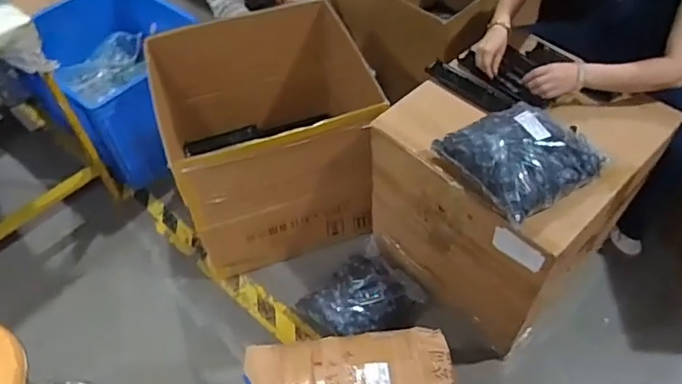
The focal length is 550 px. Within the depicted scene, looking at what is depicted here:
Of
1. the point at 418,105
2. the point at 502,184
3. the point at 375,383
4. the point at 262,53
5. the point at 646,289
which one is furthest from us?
the point at 262,53

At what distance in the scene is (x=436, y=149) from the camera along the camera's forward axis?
1.205 m

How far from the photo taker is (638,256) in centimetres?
161.0

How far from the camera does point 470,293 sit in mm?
1421

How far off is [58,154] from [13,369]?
51.25 inches

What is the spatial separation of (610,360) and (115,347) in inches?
52.89

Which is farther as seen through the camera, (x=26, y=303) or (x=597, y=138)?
(x=26, y=303)

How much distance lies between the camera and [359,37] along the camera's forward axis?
184.9 cm

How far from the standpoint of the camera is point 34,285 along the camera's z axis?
172.0 centimetres

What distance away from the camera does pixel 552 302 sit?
4.690ft

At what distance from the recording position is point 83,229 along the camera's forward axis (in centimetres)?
180.2

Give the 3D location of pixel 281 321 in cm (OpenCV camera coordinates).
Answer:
(-17.0, 37.0, 158.0)

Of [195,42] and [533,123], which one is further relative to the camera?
[195,42]

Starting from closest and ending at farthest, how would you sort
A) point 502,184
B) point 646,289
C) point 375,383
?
point 502,184 → point 375,383 → point 646,289

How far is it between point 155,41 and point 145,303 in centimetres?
76.8

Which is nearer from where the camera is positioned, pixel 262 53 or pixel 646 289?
pixel 646 289

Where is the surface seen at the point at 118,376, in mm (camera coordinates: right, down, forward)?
(-598, 496, 1495)

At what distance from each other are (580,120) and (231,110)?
110.1 centimetres

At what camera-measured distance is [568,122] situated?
51.04 inches

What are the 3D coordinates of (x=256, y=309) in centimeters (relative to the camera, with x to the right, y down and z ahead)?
(-24.5, 34.3, 161.2)

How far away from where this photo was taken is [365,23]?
5.869 ft

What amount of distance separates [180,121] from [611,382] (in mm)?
1468

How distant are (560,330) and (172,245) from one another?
1177 mm
